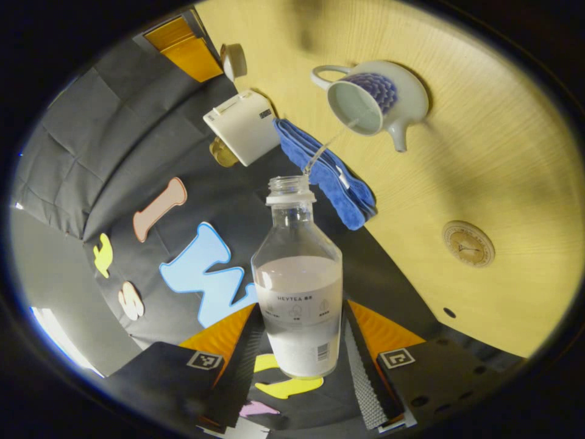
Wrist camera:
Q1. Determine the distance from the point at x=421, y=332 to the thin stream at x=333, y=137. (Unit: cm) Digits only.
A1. 75.7

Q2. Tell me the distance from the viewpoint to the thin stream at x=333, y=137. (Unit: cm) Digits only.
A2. 33.2

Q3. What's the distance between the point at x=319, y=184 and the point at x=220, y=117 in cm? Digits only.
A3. 32.9

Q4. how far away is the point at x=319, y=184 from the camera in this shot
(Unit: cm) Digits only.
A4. 51.4

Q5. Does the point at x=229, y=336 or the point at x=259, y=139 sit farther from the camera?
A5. point at x=259, y=139

